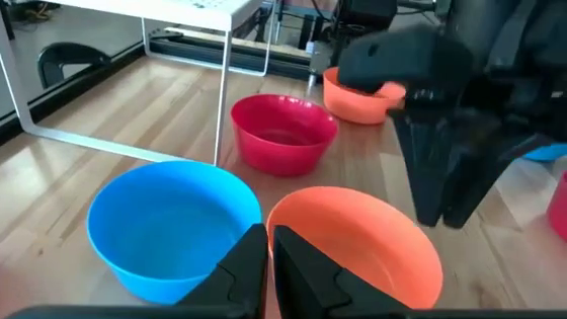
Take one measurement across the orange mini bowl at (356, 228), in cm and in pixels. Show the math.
Real size: about 11.8 cm
Edges: (275, 205), (442, 272)
Apparent size = sqrt((442 - 275)^2 + (272 - 205)^2) = 180 px
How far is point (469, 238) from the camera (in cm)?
30.4
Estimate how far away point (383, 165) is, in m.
0.388
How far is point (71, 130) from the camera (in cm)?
37.2
